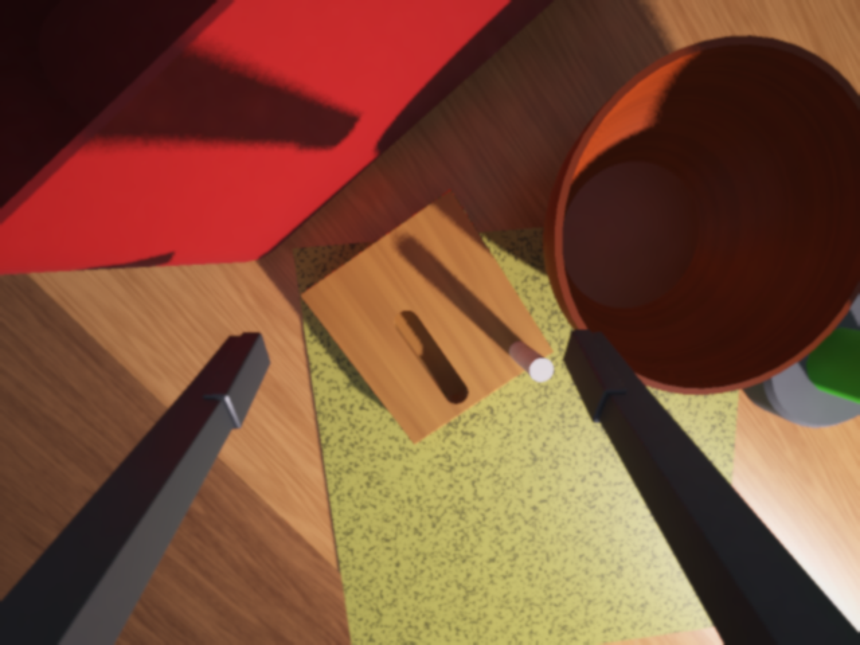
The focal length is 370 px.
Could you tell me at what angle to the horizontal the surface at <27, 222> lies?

90°

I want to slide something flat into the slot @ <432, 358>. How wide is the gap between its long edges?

0.5 inches

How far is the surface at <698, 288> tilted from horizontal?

56°

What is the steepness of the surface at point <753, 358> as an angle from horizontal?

80°

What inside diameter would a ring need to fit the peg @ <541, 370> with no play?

0.4 inches

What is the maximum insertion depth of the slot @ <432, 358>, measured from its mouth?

0.6 inches

